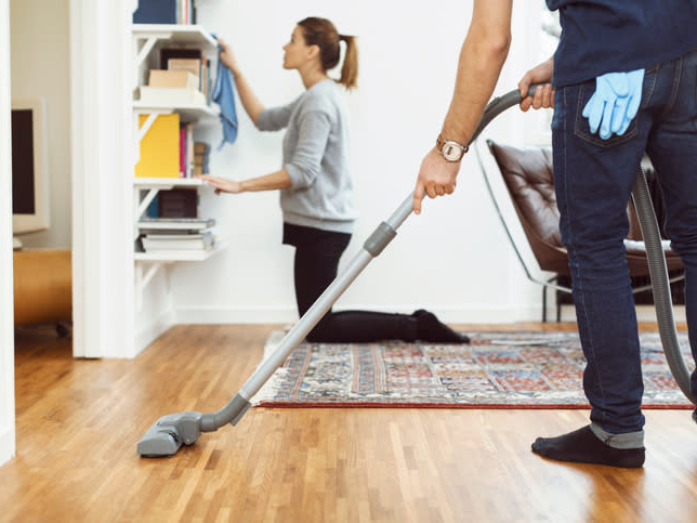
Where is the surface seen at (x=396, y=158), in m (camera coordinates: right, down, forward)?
(0.21, -0.44, 3.48)

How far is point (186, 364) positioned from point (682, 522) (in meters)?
1.70

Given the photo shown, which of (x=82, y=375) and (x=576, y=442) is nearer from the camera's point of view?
(x=576, y=442)

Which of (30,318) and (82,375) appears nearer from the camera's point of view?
(82,375)

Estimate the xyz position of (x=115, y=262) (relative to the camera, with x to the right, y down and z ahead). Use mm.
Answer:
(-783, 4, 2726)

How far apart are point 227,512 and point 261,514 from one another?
2.1 inches

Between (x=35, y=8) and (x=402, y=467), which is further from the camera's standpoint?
(x=35, y=8)

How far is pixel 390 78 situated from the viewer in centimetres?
347

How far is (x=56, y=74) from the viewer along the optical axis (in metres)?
3.37

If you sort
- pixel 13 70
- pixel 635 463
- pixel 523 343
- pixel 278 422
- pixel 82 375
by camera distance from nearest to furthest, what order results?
pixel 635 463
pixel 278 422
pixel 82 375
pixel 523 343
pixel 13 70

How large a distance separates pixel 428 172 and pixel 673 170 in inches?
17.0

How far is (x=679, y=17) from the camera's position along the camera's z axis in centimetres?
130

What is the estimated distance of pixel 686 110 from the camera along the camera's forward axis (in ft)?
4.40

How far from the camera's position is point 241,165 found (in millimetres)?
3457

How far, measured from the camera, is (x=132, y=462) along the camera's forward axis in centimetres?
153

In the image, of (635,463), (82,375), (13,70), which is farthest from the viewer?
(13,70)

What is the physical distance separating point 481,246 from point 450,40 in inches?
35.2

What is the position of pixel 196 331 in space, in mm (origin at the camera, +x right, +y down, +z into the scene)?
(-614, 284, 3274)

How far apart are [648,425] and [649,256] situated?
0.41 meters

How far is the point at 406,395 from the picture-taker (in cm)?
205

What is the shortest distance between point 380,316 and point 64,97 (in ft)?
5.38

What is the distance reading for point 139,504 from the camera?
4.27ft

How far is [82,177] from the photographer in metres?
2.67
